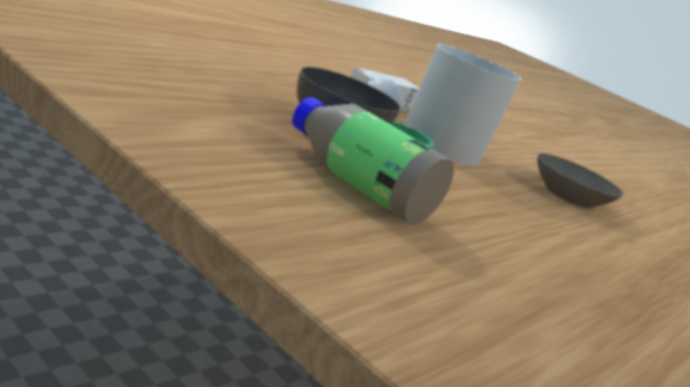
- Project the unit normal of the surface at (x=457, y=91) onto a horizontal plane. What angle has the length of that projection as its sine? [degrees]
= 90
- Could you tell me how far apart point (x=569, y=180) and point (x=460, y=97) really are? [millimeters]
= 145
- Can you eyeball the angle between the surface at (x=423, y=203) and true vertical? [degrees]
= 0
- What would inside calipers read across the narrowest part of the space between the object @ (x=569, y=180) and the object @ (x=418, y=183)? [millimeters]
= 249
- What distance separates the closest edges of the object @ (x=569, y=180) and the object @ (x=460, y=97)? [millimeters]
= 56
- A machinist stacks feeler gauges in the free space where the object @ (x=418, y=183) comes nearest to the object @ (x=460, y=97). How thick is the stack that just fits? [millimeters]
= 167
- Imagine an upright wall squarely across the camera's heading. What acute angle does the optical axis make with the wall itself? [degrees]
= 70
